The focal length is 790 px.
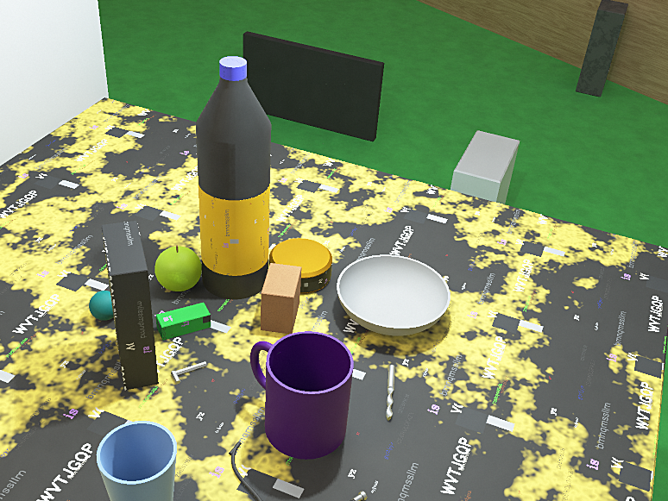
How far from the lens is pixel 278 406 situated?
80.3cm

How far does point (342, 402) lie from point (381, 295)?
0.269 m

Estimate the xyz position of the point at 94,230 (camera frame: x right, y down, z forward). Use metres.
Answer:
(-0.342, -0.028, 1.130)

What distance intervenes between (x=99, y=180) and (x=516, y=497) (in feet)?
2.570

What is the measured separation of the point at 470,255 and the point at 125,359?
52.0cm

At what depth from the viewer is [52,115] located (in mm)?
1332

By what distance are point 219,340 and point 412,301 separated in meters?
0.260

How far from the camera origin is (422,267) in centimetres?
105.5

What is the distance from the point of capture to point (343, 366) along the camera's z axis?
845 mm

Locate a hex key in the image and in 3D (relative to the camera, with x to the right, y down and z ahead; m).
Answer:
(185, 371), at (-0.172, 0.140, 0.920)

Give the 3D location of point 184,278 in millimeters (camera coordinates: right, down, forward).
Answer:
(-190, 36, 1006)

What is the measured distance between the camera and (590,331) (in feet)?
3.374

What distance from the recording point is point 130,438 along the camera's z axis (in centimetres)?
73.5

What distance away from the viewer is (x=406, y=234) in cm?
117.5

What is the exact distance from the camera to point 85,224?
114.0 centimetres

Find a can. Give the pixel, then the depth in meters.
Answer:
(305, 259), 1.053 meters

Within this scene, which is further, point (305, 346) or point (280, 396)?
point (305, 346)

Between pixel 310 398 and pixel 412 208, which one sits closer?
pixel 310 398

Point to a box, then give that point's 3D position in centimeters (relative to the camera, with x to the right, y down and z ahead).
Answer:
[183, 321], at (-18.3, 8.6, 96.0)

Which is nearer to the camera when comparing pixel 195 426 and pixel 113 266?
pixel 113 266
